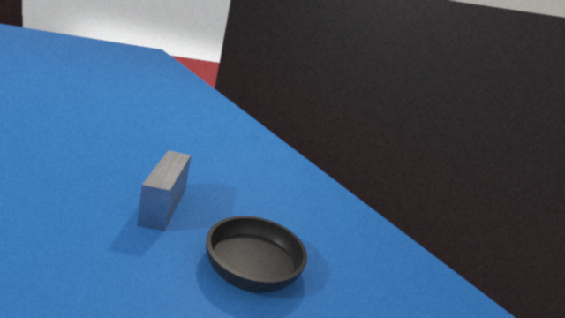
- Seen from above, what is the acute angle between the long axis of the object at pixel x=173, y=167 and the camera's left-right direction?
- 89°
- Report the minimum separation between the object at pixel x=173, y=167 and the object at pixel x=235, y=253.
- 5.0 cm
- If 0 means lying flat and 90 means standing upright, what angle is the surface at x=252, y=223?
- 77°
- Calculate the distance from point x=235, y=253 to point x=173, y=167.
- 12.7 cm
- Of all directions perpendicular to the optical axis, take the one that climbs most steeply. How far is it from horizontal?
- 68°
